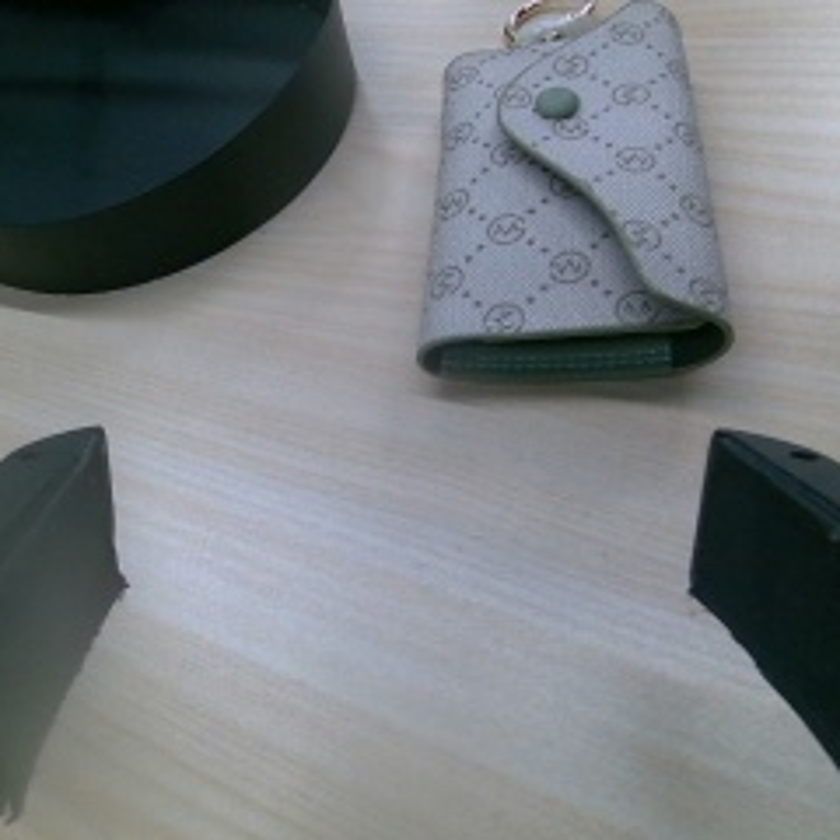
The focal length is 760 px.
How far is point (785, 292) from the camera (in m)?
0.171
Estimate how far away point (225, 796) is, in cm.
14.4
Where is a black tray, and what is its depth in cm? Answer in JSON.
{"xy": [43, 145], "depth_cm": 27.5}
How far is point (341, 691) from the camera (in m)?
0.149
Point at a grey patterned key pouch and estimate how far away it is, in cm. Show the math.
Location: (575, 260)
Endpoints: (439, 201), (705, 185)
Apparent span = sqrt((705 - 439)^2 + (201 - 185)^2) = 266 px
True span: about 5.9 cm
Depth = focal length * true span / apparent span = 760 * 5.9 / 266 = 16.9 cm
